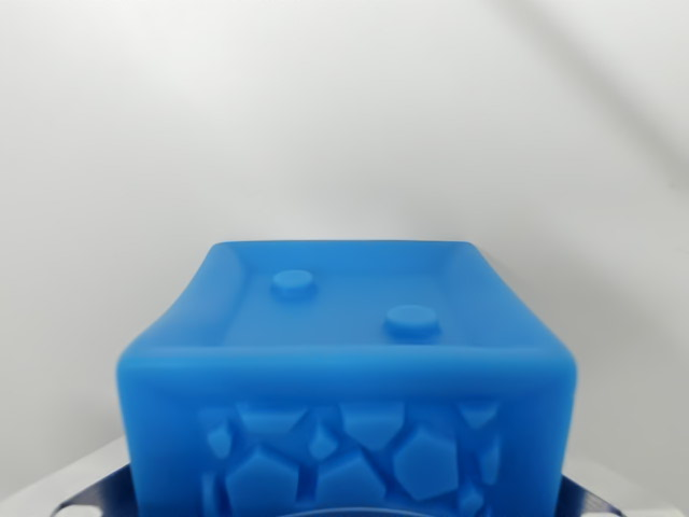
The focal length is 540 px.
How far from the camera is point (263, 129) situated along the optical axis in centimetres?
10.4

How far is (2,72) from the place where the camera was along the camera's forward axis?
100mm

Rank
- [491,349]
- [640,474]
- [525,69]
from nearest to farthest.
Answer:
[491,349], [525,69], [640,474]

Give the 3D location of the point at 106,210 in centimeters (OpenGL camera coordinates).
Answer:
(-4.9, 1.0, -10.9)

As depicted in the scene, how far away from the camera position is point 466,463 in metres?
0.072

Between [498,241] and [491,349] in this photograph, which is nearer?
[491,349]

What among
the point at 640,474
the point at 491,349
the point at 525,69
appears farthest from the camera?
the point at 640,474

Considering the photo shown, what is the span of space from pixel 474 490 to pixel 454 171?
0.192 ft

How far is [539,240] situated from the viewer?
111mm

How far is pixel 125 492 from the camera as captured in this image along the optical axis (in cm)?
8.3

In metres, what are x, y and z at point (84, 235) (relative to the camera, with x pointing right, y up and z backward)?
(-0.054, 0.005, -0.110)

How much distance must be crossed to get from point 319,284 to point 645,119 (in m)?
0.069

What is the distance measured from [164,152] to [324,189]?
31 millimetres

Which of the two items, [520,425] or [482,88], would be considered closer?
[520,425]

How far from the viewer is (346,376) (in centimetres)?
6.7

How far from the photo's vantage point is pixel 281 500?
72mm

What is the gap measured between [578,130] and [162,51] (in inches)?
3.10

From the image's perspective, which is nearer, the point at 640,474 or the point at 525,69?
the point at 525,69

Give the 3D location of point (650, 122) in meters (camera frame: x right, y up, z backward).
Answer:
(0.056, 0.026, -0.104)

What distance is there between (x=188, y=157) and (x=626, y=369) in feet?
0.335

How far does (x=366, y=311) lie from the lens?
8.3cm

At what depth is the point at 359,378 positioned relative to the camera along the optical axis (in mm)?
67
